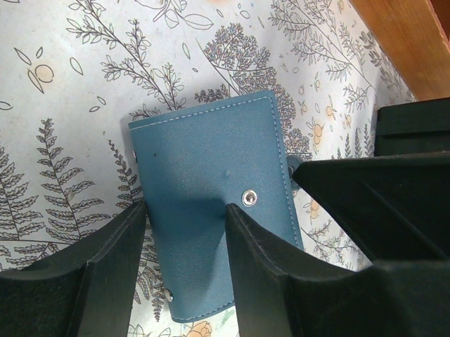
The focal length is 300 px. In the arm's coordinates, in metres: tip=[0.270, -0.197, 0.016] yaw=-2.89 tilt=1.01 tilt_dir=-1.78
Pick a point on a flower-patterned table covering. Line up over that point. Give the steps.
Flower-patterned table covering: at (25, 76)
Where the gripper would land: (185, 209)
Offset right in the picture ~ -0.069 m
Offset up in the picture ~ 0.057 m
Picture right, in the arm's axes = (cos(yaw), sin(yaw)) = (cos(-2.89), sin(-2.89)) = (-0.969, -0.249)
Picture up, in the arm's axes = (-sin(yaw), cos(yaw)) = (0.249, -0.969)
Move = offset right * picture right + offset up * picture up = -0.069 * (-0.969, -0.249) + 0.057 * (0.249, -0.969) = (0.081, -0.038) m
New position = tip + move = (0.270, -0.197) + (0.081, -0.038) = (0.351, -0.235) m
Distance to move = sqrt(0.081**2 + (-0.038)**2) = 0.089 m
Lined up before the move (within 0.02 m)? 0.089 >= 0.02, so no
